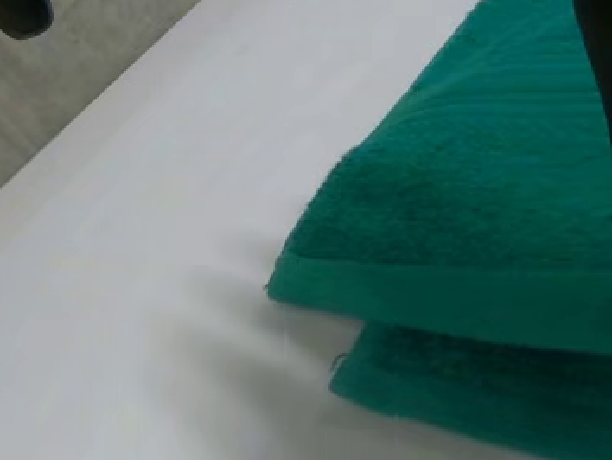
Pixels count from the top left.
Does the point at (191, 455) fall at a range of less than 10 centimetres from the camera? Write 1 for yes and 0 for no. 0
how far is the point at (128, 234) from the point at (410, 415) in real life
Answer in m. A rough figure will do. That's roughly 0.24 metres.
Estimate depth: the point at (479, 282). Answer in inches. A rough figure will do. Close to 8 inches.
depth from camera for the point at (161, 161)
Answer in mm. 434 millimetres.
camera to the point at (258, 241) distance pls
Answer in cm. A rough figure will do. 30 centimetres from the camera.
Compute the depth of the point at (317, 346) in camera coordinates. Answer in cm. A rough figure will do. The camera is 23 centimetres from the point at (317, 346).
